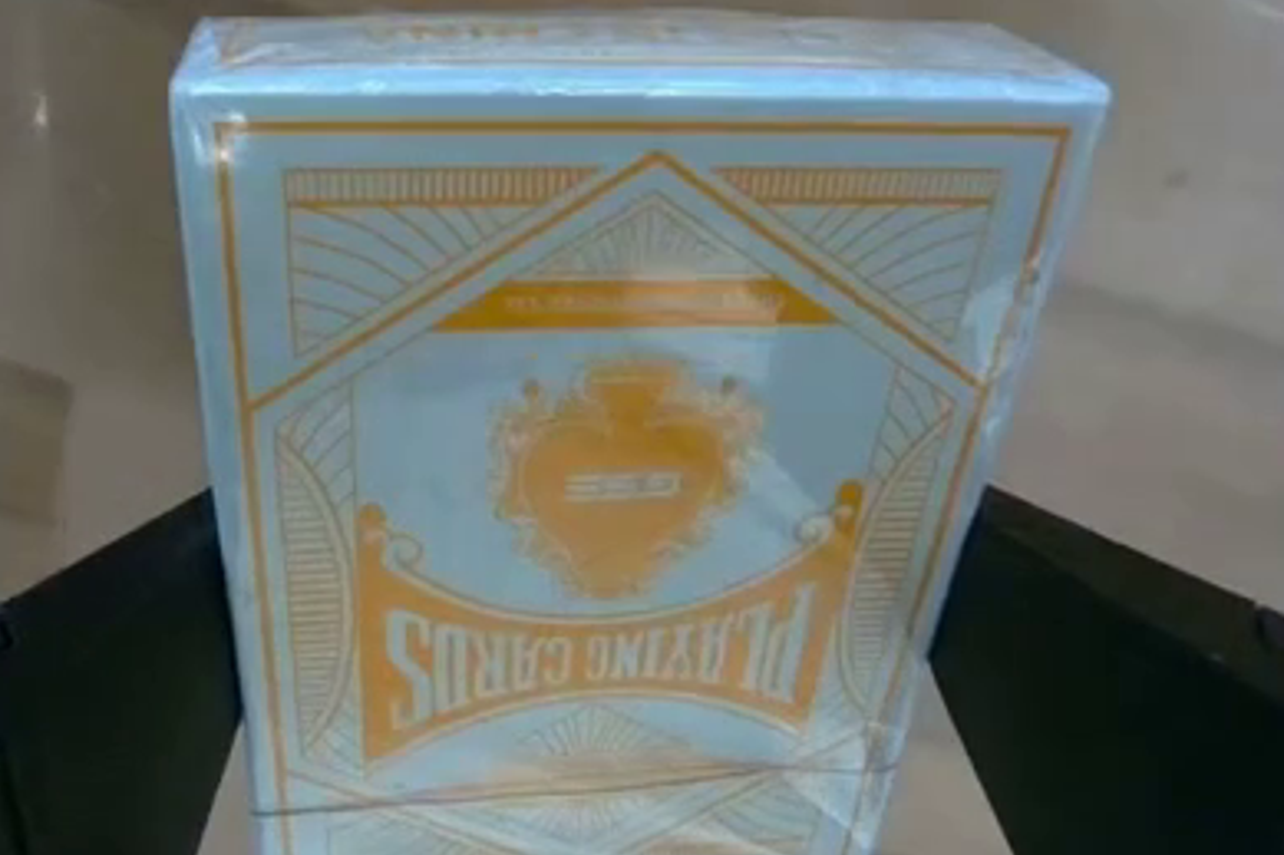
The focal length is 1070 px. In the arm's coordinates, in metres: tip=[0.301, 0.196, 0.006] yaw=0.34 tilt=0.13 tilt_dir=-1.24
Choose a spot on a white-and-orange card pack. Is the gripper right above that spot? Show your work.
White-and-orange card pack: pixel (622, 259)
Going straight down, the gripper lands at: (593, 516)
Gap right in the image: about -0.001 m
Gap up in the image: about 0.036 m
Image right, in the arm's axes = (cos(yaw), sin(yaw)) = (cos(0.34), sin(0.34)) = (0.943, 0.333)
Image up, in the arm's axes = (-sin(yaw), cos(yaw)) = (-0.333, 0.943)
Move = gap right * image right + gap up * image up = -0.001 * (0.943, 0.333) + 0.036 * (-0.333, 0.943) = (-0.013, 0.034) m
Target = tip + move = (0.301, 0.196) + (-0.013, 0.034) = (0.288, 0.230) m
Length of the move = sqrt((-0.013)^2 + 0.034^2) = 0.036 m
Lined up (within 0.02 m)? 0.036 >= 0.02, so no
